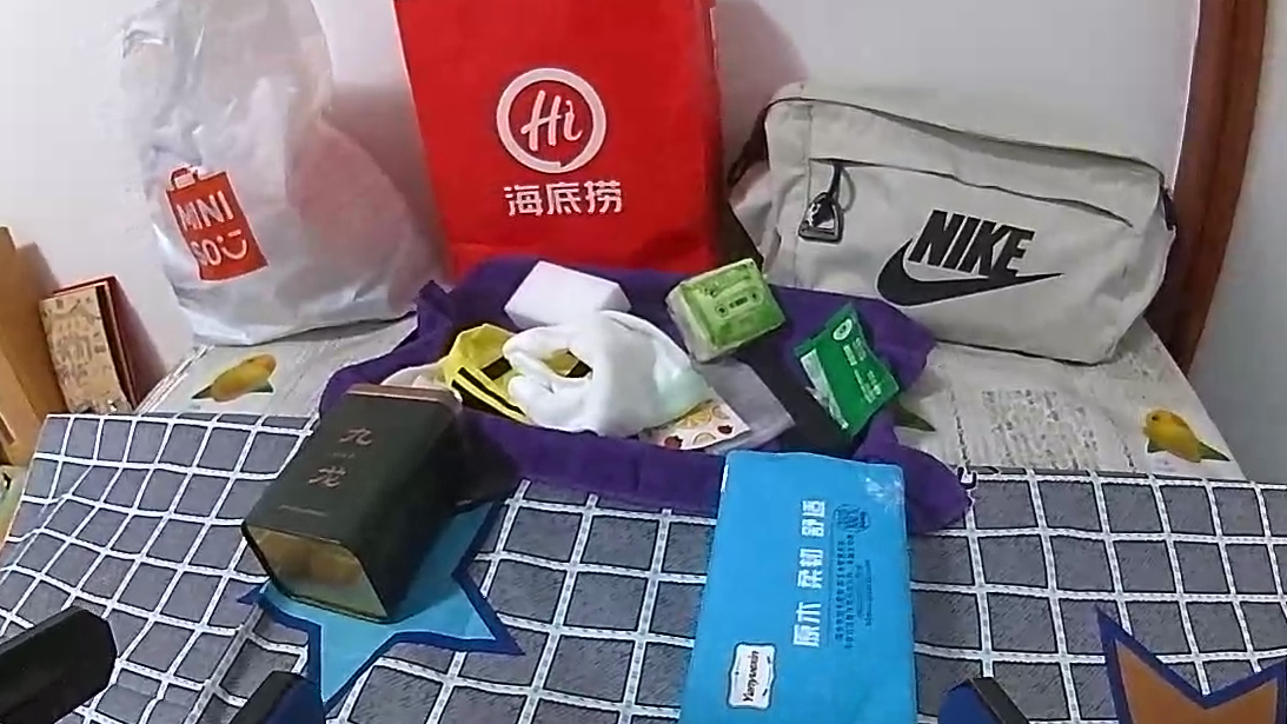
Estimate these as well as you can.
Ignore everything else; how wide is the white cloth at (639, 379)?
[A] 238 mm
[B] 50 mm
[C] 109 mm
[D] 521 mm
[C]
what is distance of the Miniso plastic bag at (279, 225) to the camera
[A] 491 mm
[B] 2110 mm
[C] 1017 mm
[A]
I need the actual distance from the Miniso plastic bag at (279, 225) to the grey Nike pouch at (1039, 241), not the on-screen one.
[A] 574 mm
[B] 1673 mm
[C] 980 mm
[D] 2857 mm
[A]
